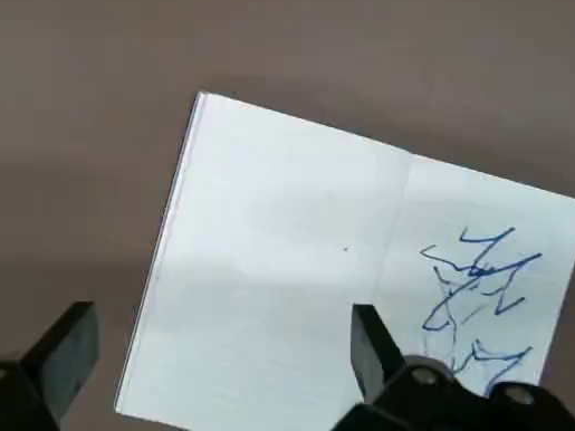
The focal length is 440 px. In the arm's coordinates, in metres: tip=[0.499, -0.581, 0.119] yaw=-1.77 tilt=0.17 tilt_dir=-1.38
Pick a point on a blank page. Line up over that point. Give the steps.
Blank page: at (281, 265)
Going straight down, the gripper lands at: (210, 239)
Error right in the image ≈ 0.044 m
Error up in the image ≈ -0.018 m
Image right, in the arm's axes = (cos(yaw), sin(yaw)) = (cos(-1.77), sin(-1.77)) = (-0.198, -0.980)
Image up, in the arm's axes = (-sin(yaw), cos(yaw)) = (0.980, -0.198)
Move = error right × image right + error up × image up = 0.044 × (-0.198, -0.980) + (-0.018) × (0.980, -0.198) = (-0.026, -0.040) m
Target = tip + move = (0.499, -0.581) + (-0.026, -0.040) = (0.473, -0.621) m
Length of the move = √((-0.026)² + (-0.040)²) = 0.048 m
Lined up before moving (within 0.02 m)? 0.048 ≥ 0.02, so no
